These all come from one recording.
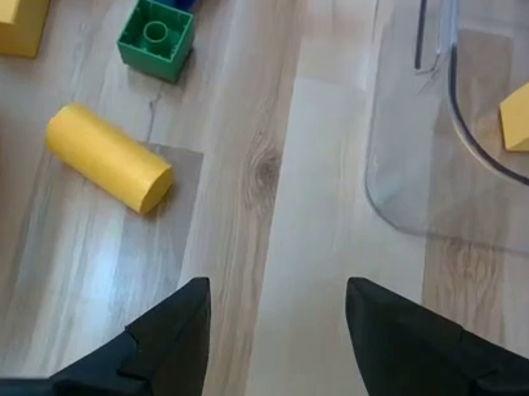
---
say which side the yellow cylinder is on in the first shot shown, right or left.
left
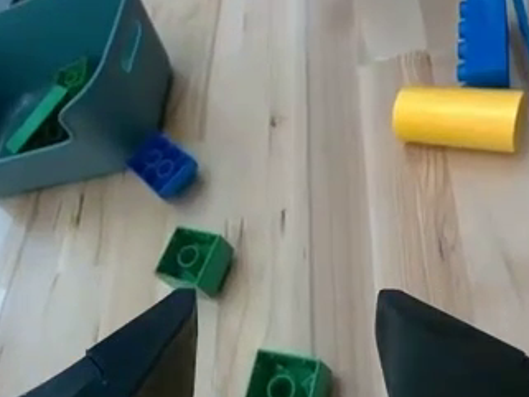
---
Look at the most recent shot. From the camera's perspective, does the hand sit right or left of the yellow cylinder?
left
